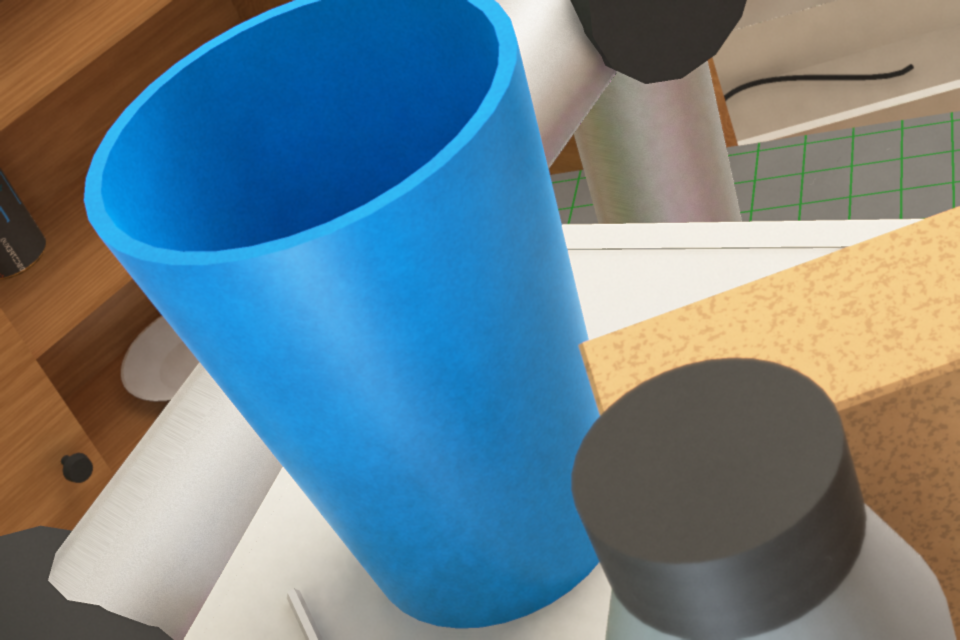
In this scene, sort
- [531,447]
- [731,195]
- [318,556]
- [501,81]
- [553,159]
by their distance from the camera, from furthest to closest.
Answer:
1. [731,195]
2. [553,159]
3. [318,556]
4. [531,447]
5. [501,81]

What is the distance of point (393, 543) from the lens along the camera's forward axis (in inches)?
12.03

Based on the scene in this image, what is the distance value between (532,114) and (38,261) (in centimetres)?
141.7

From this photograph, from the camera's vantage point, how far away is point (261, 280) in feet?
0.836

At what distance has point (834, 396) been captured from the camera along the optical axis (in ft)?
0.727

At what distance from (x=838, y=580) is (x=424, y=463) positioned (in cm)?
11.5

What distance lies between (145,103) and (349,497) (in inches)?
3.05

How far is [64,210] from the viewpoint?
1684mm

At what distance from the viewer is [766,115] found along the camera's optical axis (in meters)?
1.884

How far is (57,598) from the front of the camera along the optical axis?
0.539 m

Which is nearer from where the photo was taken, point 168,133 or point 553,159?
point 168,133

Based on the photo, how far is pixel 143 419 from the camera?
1.720 metres

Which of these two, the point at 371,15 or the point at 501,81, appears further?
the point at 371,15

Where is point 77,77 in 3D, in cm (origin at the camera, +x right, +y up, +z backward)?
(-39.8, 24.0, -169.2)

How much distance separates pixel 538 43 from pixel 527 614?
12.63 inches

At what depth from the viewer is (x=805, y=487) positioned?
0.580 ft

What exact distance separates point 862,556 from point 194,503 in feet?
1.266

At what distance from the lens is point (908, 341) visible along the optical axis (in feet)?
0.736

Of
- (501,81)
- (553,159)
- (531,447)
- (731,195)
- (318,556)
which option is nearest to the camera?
(501,81)

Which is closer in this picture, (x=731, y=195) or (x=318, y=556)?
(x=318, y=556)

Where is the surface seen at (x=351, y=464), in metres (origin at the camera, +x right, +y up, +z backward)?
(-0.022, -0.024, -0.288)

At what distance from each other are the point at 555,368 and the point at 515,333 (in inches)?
0.63

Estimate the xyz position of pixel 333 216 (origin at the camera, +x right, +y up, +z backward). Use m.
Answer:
(-0.028, 0.020, -0.328)
